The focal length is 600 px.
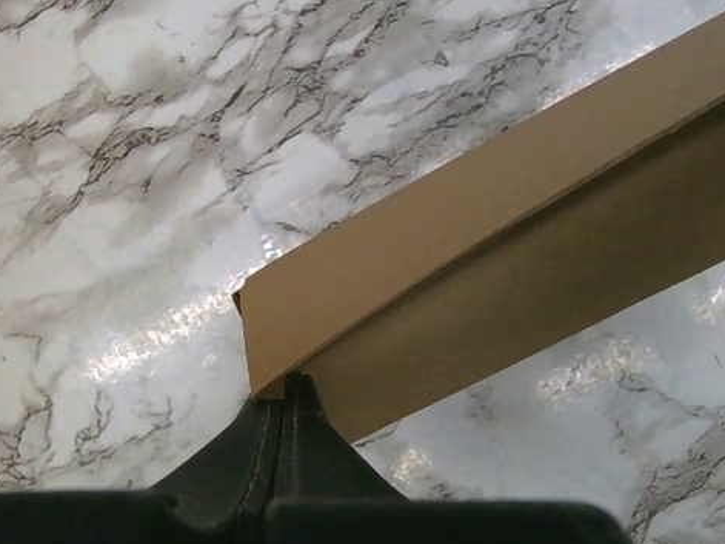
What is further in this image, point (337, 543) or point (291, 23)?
point (291, 23)

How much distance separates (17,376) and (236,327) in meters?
0.10

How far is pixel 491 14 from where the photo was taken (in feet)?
0.83

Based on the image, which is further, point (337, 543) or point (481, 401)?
point (481, 401)

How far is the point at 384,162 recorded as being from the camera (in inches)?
9.94

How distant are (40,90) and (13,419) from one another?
5.76 inches

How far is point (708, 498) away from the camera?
24.7cm

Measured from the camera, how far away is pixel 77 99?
0.26 metres

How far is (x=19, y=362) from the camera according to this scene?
25.4cm

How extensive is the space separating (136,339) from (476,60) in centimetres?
18.3

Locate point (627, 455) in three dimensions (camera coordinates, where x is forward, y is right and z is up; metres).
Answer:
(0.248, 0.107, -0.075)

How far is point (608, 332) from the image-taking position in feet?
0.82

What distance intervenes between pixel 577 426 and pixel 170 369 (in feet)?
0.56

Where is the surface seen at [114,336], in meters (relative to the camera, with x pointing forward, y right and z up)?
(0.254, -0.108, -0.028)

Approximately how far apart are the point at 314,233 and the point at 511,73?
102 millimetres

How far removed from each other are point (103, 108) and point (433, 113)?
140mm

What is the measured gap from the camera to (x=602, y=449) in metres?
0.25

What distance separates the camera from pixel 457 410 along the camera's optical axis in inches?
9.84

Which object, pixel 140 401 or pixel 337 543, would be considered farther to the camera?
pixel 140 401

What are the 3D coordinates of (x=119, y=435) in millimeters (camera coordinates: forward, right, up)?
(253, -107, -72)

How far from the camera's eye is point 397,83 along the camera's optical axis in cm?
25.3
